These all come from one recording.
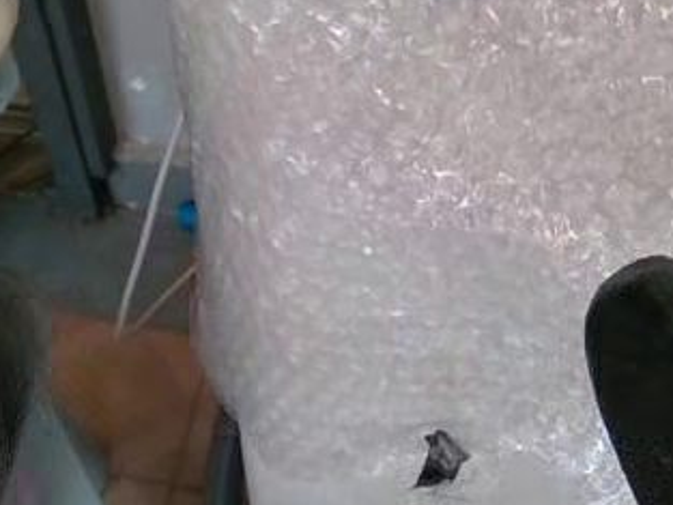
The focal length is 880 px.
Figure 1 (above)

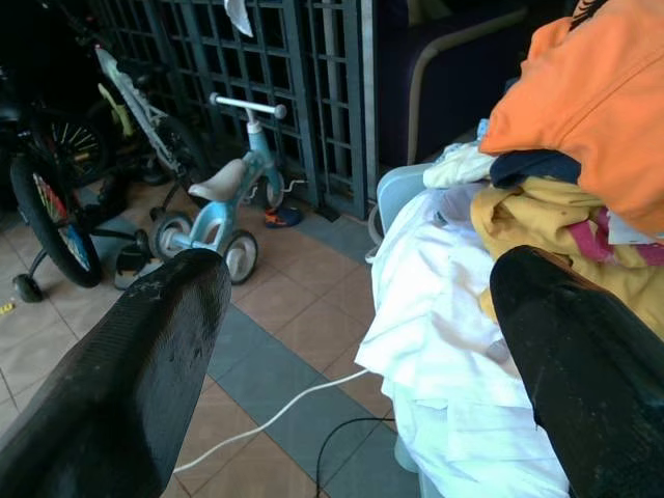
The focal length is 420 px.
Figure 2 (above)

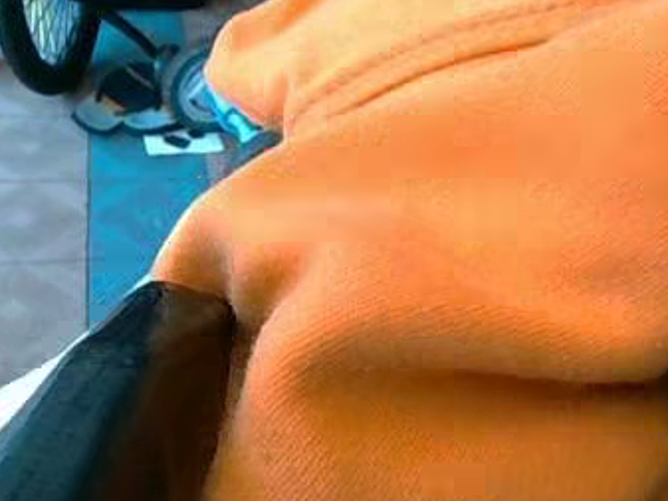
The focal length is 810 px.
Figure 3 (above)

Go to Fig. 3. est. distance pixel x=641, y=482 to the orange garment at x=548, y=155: 33 mm
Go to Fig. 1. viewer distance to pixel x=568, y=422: 310 mm
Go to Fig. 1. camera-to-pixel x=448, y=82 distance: 240 mm
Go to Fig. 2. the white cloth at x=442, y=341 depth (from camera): 315 mm
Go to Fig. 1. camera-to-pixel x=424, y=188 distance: 263 mm
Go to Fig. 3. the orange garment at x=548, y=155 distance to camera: 78 mm
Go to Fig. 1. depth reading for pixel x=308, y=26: 241 mm
